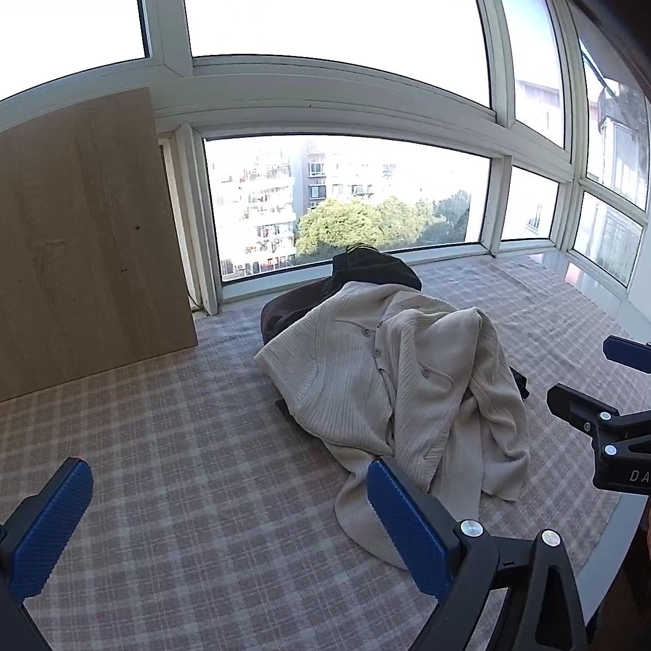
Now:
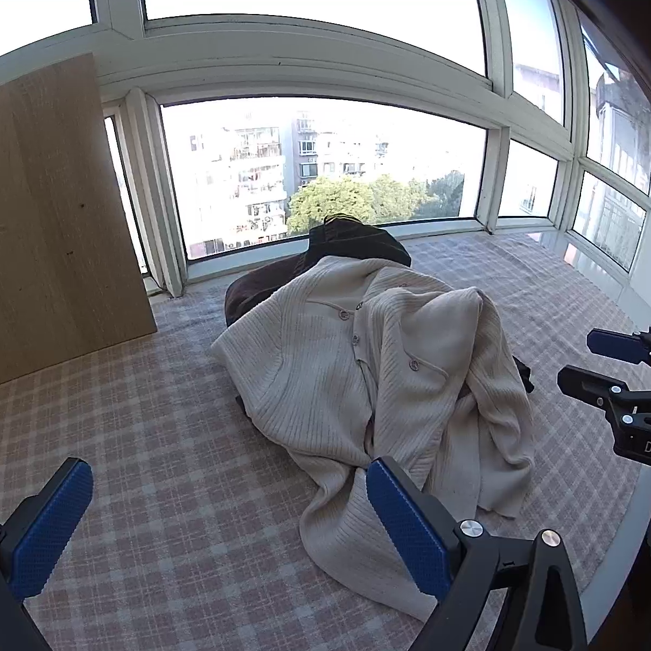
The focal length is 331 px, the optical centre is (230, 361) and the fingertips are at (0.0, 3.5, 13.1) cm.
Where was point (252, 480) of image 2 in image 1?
[292, 470]
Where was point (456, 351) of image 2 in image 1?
[460, 362]
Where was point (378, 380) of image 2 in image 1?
[396, 384]
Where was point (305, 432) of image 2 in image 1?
[339, 426]
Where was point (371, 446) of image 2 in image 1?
[392, 438]
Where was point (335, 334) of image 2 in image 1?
[360, 347]
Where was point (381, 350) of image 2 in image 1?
[399, 360]
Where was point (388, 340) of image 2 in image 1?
[404, 352]
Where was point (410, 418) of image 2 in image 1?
[423, 415]
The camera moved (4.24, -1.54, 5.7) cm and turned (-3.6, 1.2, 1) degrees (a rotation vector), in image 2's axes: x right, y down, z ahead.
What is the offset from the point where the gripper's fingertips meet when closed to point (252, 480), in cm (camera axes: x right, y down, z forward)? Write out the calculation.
In image 1: (292, 470)
Lens distortion: small
Corrected for the turn = (292, 470) rotated by (3.6, -1.2, -1) degrees = (285, 446)
Disparity in y = 446 - 480 = -34 px
Pixels from centre = 446 - 361 = 85 px
Depth = (focal length * move down - pixels from centre * move ahead) / disparity = (331 * (-1.54) - 85 * 5.7) / (-34) = (-509.74 - 484.5) / (-34) = -994.24 / (-34) = 29.2 cm
Right of the camera: about 2.0 cm
Down from the camera: about 11.0 cm
From the fingertips = (right, down, depth) - fingertips = (2.0, 11.0, 29.2) - (0.0, 3.5, 13.1) = (2.0, 7.5, 16.1) cm
If I closed now, would that point be between the fingertips? no
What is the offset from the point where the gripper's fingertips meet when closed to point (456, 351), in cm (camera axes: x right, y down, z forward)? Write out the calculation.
In image 1: (460, 362)
Lens distortion: large, but it mostly cancels out here
Corrected for the turn = (460, 362) rotated by (3.6, -1.2, -1) degrees = (450, 337)
Disparity in y = 337 - 351 = -14 px
Pixels from centre = 337 - 361 = -24 px
Depth = (focal length * move down - pixels from centre * move ahead) / disparity = (331 * (-1.54) - (-24) * 5.7) / (-14) = (-509.74 - (-136.8)) / (-14) = -372.94 / (-14) = 26.6 cm
Right of the camera: about 21.9 cm
Down from the camera: about -0.9 cm
From the fingertips = (right, down, depth) - fingertips = (21.9, -0.9, 26.6) - (0.0, 3.5, 13.1) = (21.9, -4.4, 13.5) cm
If I closed now, would that point be between the fingertips? no
